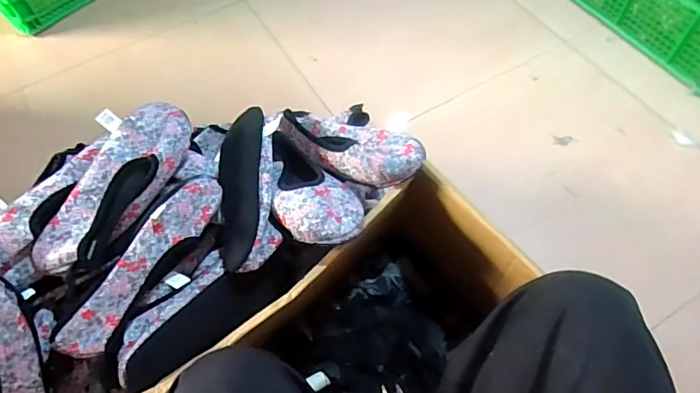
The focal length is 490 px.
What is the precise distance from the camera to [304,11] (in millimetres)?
1302

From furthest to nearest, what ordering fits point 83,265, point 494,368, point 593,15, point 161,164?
point 593,15
point 161,164
point 83,265
point 494,368

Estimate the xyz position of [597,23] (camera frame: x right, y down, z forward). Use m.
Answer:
(0.656, -0.460, 1.296)

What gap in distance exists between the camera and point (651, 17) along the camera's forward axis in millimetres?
1178

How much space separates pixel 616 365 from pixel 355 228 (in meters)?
0.30

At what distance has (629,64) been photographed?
125.7 centimetres

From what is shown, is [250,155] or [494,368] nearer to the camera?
[494,368]

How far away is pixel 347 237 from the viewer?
0.58m

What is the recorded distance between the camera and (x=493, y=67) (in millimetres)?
1147

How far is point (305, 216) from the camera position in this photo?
1.931 ft

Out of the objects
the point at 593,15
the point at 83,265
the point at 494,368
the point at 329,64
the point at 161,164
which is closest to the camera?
the point at 494,368

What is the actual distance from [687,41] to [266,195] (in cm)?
109.0

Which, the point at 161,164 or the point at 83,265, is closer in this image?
the point at 83,265

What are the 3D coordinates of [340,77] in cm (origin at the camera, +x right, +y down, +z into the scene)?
(-2.3, -28.5, 117.0)

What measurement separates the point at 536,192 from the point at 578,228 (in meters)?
0.11

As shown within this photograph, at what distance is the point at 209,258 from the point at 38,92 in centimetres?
85.5

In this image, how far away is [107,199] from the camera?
2.013ft

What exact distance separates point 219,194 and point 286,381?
0.935 ft

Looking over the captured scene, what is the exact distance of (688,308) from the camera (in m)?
1.00

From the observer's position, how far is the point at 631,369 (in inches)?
16.42

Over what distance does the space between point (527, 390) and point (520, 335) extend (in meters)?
0.06

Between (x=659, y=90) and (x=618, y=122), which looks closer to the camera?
(x=618, y=122)

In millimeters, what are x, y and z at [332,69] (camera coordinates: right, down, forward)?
(-43, -308, 1181)
